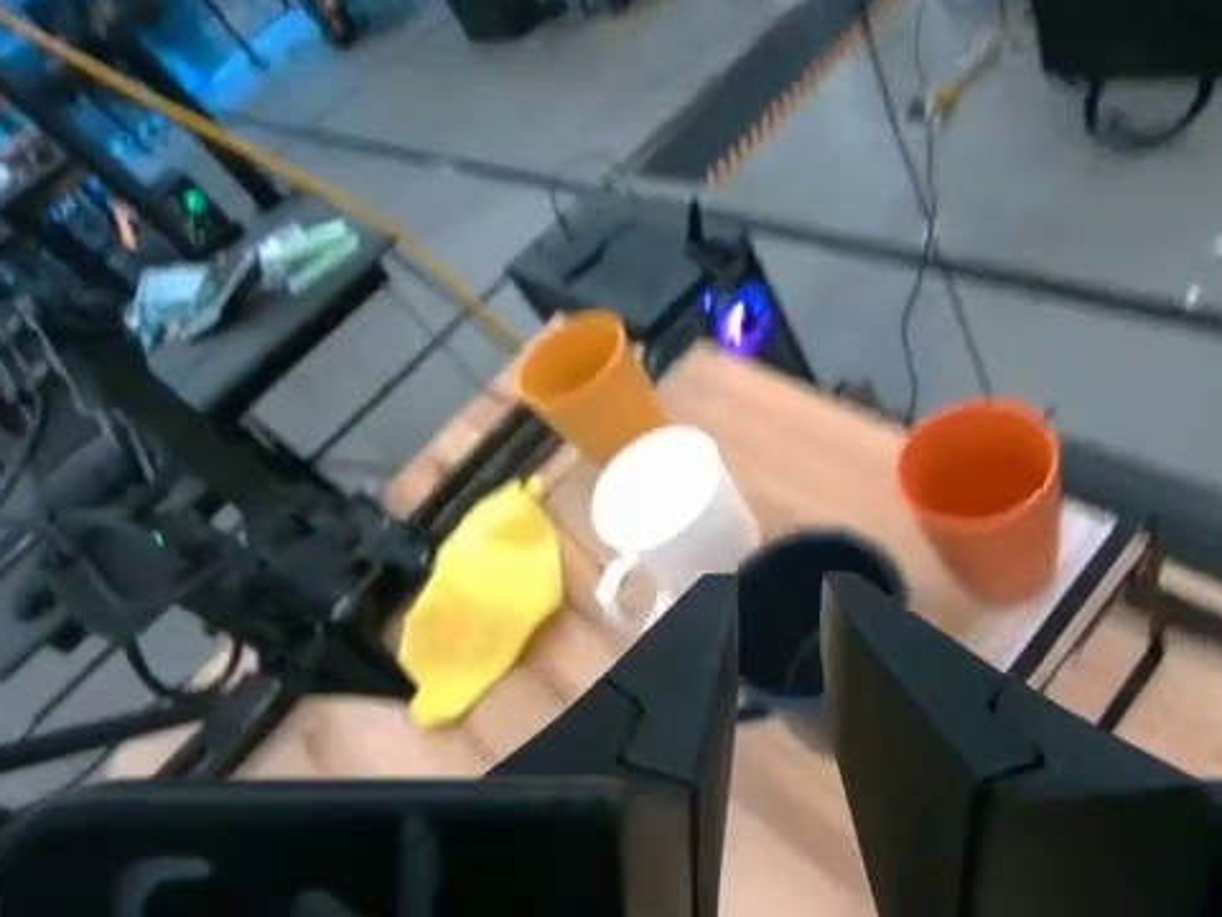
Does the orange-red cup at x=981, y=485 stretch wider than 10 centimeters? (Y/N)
N
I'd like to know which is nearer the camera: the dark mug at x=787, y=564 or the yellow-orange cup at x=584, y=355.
The dark mug is closer to the camera.
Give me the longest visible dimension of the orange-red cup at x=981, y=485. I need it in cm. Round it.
Roughly 10 centimeters at its longest.
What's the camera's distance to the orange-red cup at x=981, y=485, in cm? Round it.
I'd estimate 45 centimeters.
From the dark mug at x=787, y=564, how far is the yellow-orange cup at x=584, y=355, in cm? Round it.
Around 25 centimeters, point to point.
